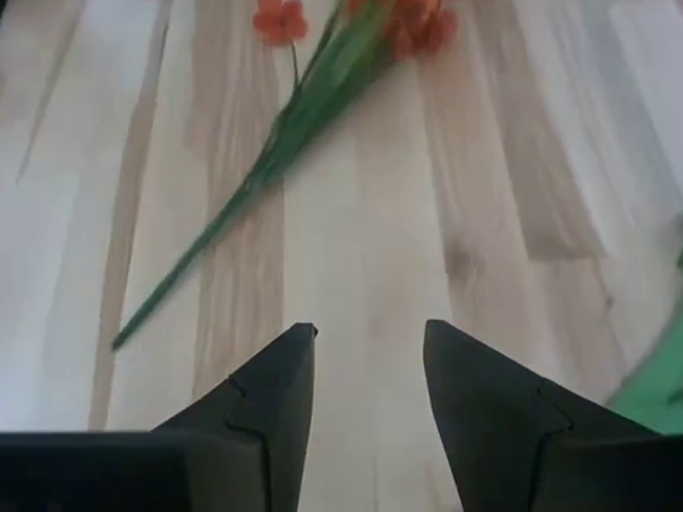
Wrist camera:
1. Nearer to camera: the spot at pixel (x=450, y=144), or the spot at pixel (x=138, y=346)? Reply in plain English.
Looks like the spot at pixel (x=138, y=346).
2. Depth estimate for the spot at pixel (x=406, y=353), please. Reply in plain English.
Approximately 23.1 cm.
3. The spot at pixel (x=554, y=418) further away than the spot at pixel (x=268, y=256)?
No
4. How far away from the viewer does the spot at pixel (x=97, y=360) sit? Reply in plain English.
That's 23.8 cm.
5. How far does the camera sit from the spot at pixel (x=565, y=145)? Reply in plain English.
Somewhere near 27.3 cm.
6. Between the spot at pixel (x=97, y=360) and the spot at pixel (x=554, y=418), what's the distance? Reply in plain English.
The distance is about 23.9 cm.
